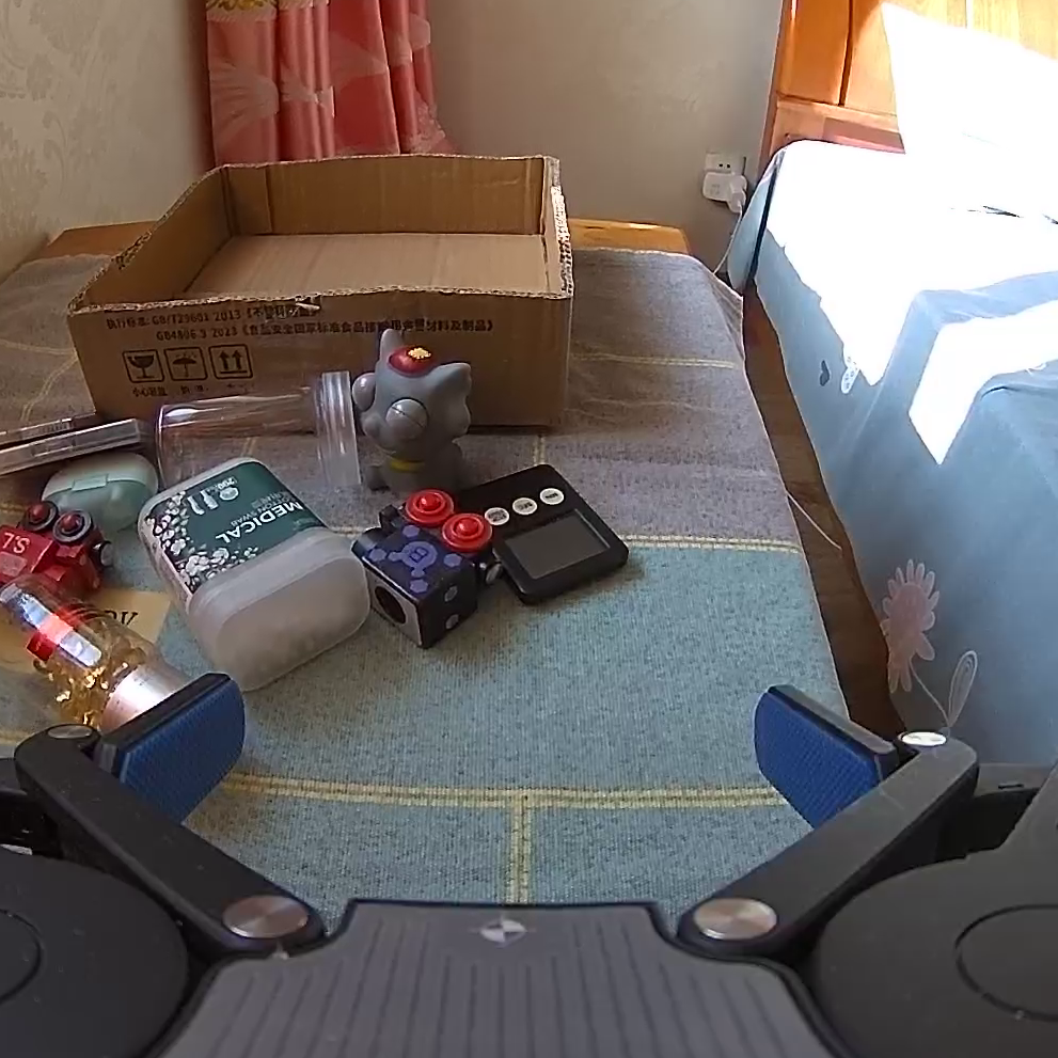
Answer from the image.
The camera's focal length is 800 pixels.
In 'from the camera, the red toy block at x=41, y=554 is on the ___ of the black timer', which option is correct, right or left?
Left

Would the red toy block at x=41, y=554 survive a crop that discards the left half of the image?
No

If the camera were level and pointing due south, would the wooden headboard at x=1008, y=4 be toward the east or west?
West

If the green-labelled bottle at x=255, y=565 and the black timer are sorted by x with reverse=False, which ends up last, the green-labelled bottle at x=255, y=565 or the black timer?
The black timer

